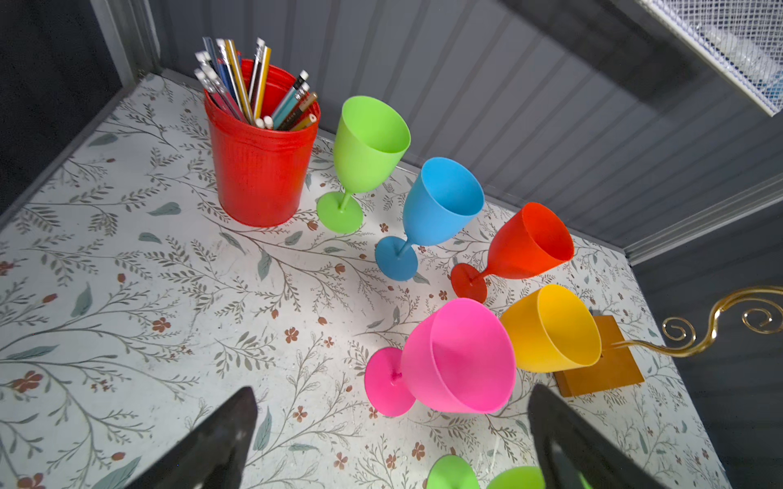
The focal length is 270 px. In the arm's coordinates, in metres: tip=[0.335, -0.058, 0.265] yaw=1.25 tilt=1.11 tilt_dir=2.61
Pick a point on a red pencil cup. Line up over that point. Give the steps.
Red pencil cup: pixel (262, 158)
Spot straight below the gripper: (297, 432)
Error right in the picture ≈ -0.089 m
Error up in the picture ≈ 0.217 m
Picture right, in the arm's axes = (cos(yaw), sin(yaw)) = (cos(1.25), sin(1.25)) = (0.315, 0.949)
Picture up, in the arm's axes = (-sin(yaw), cos(yaw)) = (-0.949, 0.315)
Move = error right · picture right + error up · picture up = -0.089 · (0.315, 0.949) + 0.217 · (-0.949, 0.315) = (-0.234, -0.016) m
New position = tip + move = (0.335, -0.058) + (-0.234, -0.016) = (0.101, -0.074) m
Length of the move = √((-0.234)² + (-0.016)²) = 0.235 m
Lined up before moving (within 0.02 m)? 0.235 ≥ 0.02, so no
